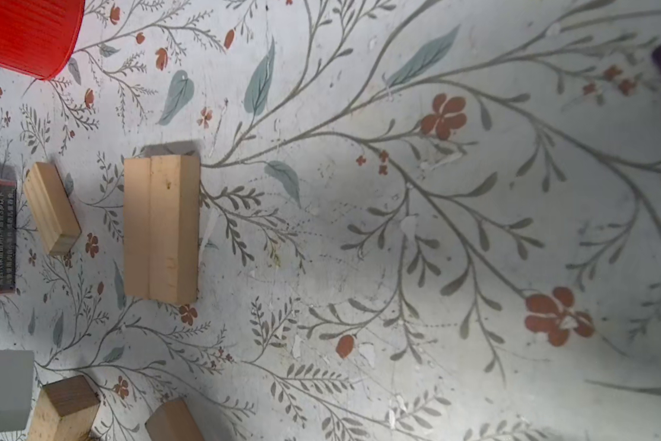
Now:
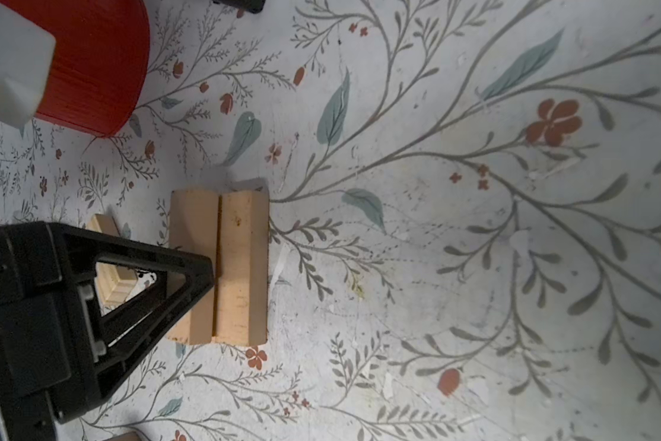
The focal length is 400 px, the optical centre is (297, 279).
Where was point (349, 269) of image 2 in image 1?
[268, 238]
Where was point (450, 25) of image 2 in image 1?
[365, 5]
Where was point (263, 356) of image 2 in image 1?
[193, 313]
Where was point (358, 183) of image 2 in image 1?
[279, 156]
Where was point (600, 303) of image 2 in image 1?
[465, 286]
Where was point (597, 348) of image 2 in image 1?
[459, 325]
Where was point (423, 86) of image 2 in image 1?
[338, 65]
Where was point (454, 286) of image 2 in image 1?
[354, 262]
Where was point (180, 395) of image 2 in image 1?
[122, 343]
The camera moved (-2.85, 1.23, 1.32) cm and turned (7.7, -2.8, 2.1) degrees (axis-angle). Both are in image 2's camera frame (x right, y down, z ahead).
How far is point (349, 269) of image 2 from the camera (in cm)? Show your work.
Match in image 1: (268, 238)
Lens distortion: small
With the camera's turn undone = (268, 238) rotated by (-7.7, 2.8, -2.1) degrees = (287, 293)
Shift in x = 287 - 349 = -62 px
Pixels from centre = 287 - 297 = -10 px
Depth = (focal length · move right - pixels from centre · move ahead) / shift = (400 · (-2.85) - (-10) · 1.32) / (-62) = (-1140 - (-13.2)) / (-62) = -1126.8 / (-62) = 18.2 cm
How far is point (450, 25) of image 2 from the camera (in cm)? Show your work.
Match in image 1: (365, 5)
Lens distortion: small, but non-square pixels can throw off triangulation
Depth by eye ≈ 15.8 cm
